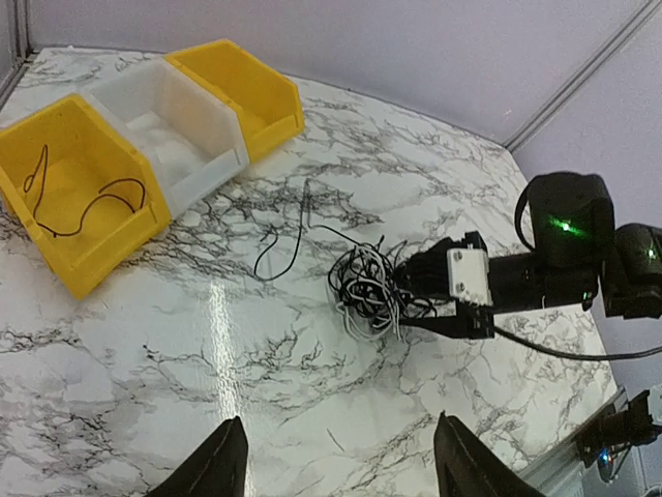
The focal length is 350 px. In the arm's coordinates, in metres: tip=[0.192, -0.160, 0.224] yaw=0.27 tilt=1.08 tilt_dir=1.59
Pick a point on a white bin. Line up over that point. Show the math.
White bin: at (184, 129)
Spot straight below the gripper: (234, 449)
Offset right in the picture ≈ -0.121 m
Offset up in the picture ≈ 0.343 m
Picture right, in the arm's axes = (cos(yaw), sin(yaw)) = (cos(0.27), sin(0.27)) = (0.964, 0.267)
Picture up, in the arm's axes = (-sin(yaw), cos(yaw)) = (-0.267, 0.964)
Move = offset right · picture right + offset up · picture up = -0.121 · (0.964, 0.267) + 0.343 · (-0.267, 0.964) = (-0.208, 0.298) m
Target = tip + move = (0.192, -0.160) + (-0.208, 0.298) = (-0.016, 0.138) m
Distance to move = √((-0.208)² + 0.298²) = 0.363 m
Lined up already (within 0.02 m)? 0.363 ≥ 0.02, so no
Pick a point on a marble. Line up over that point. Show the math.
Marble: at (118, 378)
Spot straight below the gripper: (234, 449)
Offset right in the picture ≈ -0.107 m
Offset up in the picture ≈ 0.043 m
Picture right, in the arm's axes = (cos(yaw), sin(yaw)) = (cos(0.27), sin(0.27)) = (0.964, 0.267)
Picture up, in the arm's axes = (-sin(yaw), cos(yaw)) = (-0.267, 0.964)
Move = offset right · picture right + offset up · picture up = -0.107 · (0.964, 0.267) + 0.043 · (-0.267, 0.964) = (-0.115, 0.013) m
Target = tip + move = (0.192, -0.160) + (-0.115, 0.013) = (0.077, -0.147) m
Distance to move = √((-0.115)² + 0.013²) = 0.116 m
Lined up already (within 0.02 m)? 0.116 ≥ 0.02, so no
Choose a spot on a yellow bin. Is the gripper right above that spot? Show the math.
Yellow bin: at (84, 194)
Spot straight below the gripper: (234, 449)
Offset right in the picture ≈ -0.202 m
Offset up in the picture ≈ 0.217 m
Picture right, in the arm's axes = (cos(yaw), sin(yaw)) = (cos(0.27), sin(0.27)) = (0.964, 0.267)
Picture up, in the arm's axes = (-sin(yaw), cos(yaw)) = (-0.267, 0.964)
Move = offset right · picture right + offset up · picture up = -0.202 · (0.964, 0.267) + 0.217 · (-0.267, 0.964) = (-0.253, 0.155) m
Target = tip + move = (0.192, -0.160) + (-0.253, 0.155) = (-0.061, -0.005) m
Distance to move = √((-0.253)² + 0.155²) = 0.297 m
Lined up (within 0.02 m)? 0.297 ≥ 0.02, so no
